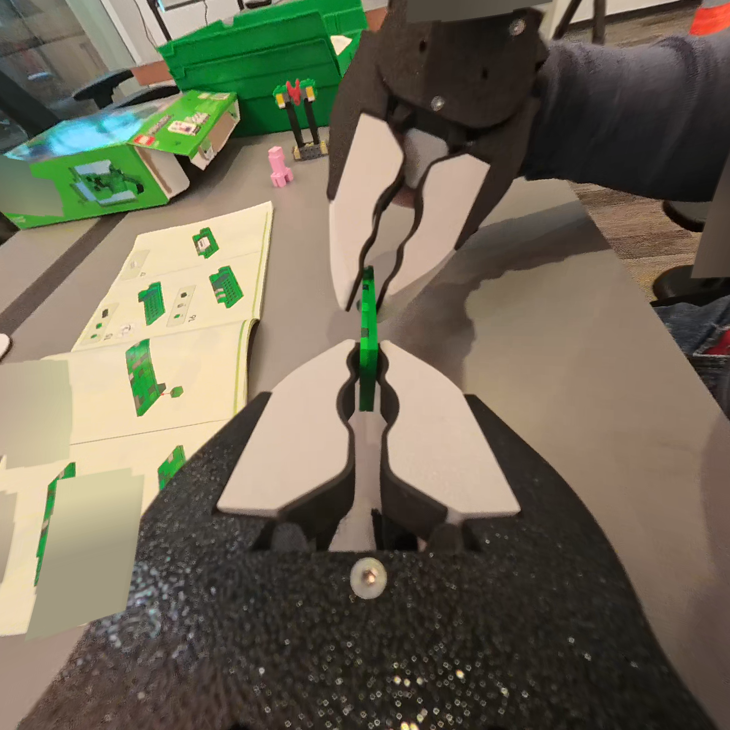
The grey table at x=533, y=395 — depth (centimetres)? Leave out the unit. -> 18.3
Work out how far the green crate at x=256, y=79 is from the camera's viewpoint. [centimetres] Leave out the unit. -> 48.1
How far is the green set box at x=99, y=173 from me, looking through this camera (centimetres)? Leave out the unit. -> 40.5
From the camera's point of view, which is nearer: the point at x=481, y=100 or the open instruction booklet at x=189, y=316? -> point at x=481, y=100
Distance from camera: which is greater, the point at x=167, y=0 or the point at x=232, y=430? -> point at x=167, y=0
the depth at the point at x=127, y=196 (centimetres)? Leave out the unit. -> 42.7
